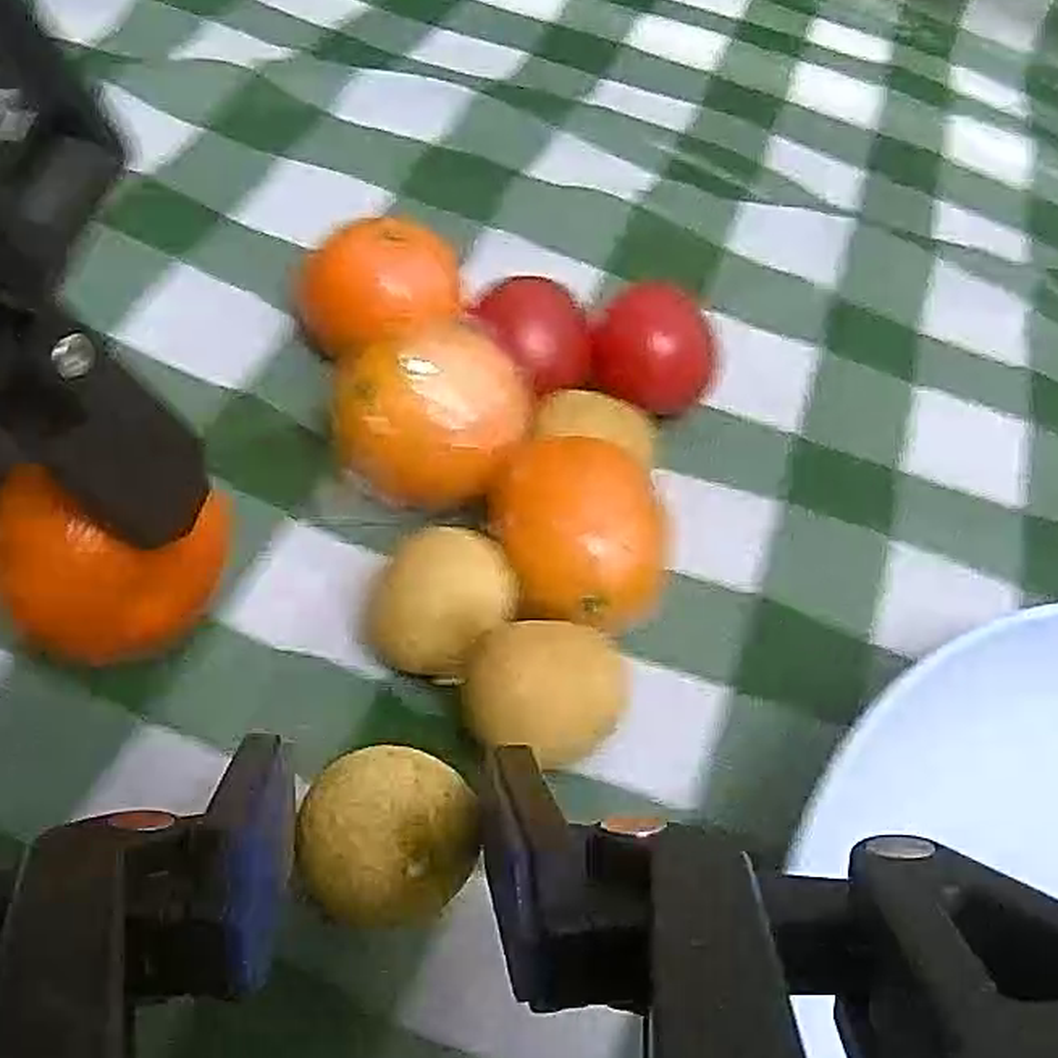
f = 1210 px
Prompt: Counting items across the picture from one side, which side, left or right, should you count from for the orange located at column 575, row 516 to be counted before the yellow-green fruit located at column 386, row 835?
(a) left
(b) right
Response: b

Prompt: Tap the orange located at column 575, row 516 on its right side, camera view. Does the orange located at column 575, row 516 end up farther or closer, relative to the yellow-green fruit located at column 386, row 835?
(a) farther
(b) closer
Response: b

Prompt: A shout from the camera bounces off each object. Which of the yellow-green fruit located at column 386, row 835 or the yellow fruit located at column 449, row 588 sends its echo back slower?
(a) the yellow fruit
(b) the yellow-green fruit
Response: a

